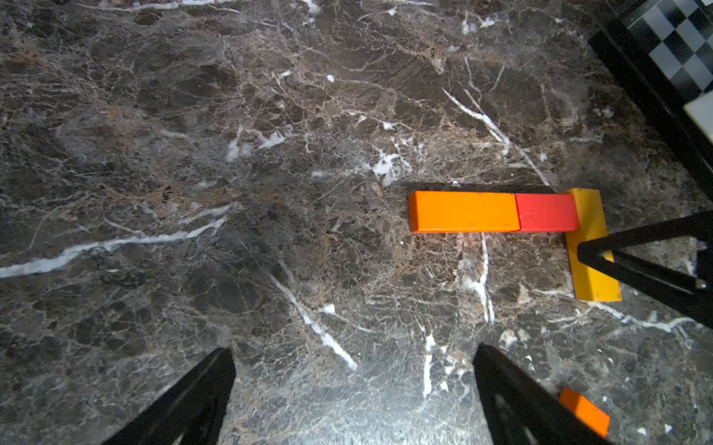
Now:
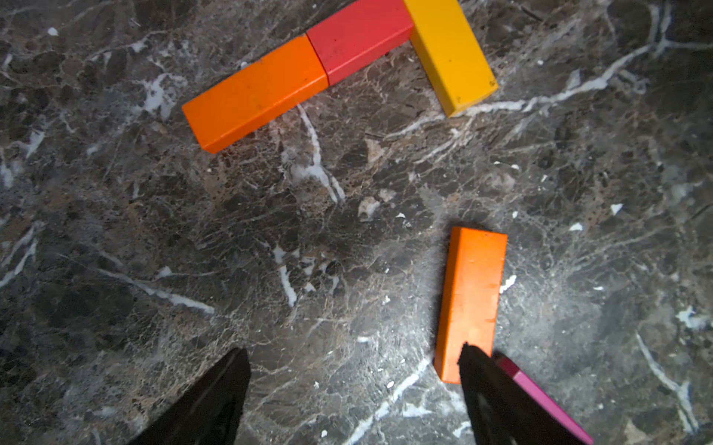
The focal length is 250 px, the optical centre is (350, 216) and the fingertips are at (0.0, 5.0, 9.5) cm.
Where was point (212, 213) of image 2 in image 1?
[391, 278]
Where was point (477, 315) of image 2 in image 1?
out of view
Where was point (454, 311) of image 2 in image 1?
out of view
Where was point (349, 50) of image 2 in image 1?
[539, 222]
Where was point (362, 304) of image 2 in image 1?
[481, 423]
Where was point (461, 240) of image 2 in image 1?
[579, 406]
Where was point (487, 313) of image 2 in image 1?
out of view
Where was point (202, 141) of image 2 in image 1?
[421, 224]
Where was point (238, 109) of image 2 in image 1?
[454, 217]
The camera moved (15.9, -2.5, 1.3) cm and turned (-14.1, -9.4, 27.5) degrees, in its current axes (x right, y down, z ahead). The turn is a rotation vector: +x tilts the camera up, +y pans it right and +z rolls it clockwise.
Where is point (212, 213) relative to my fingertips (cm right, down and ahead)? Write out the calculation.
In image 1: (391, 278)
Lens distortion: small
Corrected for the turn = (391, 278) rotated by (14.1, 9.4, -27.5) degrees = (442, 182)
Disparity in x = 442 - 212 = 230 px
Pixels from centre = 442 - 350 = 92 px
Depth = (focal length * move right - pixels from centre * move ahead) / disparity = (250 * 15.9 - 92 * 1.3) / 230 = (3975 - 119.6) / 230 = 3855.4 / 230 = 16.8 cm
Right of the camera = (x - centre x) * depth / focal length = (212 - 350) * 16.8 / 250 = -9.3 cm
Down from the camera = (y - centre y) * depth / focal length = (213 - 216) * 16.8 / 250 = -0.2 cm
Offset = (right, down, depth) - fingertips = (-9.3, -0.2, 16.8) - (0.0, 5.0, 9.5) = (-9.3, -5.2, 7.3) cm
Would closing now pinch that exact spot? no
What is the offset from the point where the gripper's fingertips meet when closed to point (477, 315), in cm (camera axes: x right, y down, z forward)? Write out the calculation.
In image 1: out of view, so can't triangulate
Depth by eye ~ 15.3 cm
Right of the camera ~ 7.8 cm
Down from the camera ~ 5.7 cm
Offset = (right, down, depth) - fingertips = (7.8, 5.7, 15.3) - (0.0, 5.0, 9.5) = (7.8, 0.7, 5.8) cm
Would closing now pinch that exact spot? no
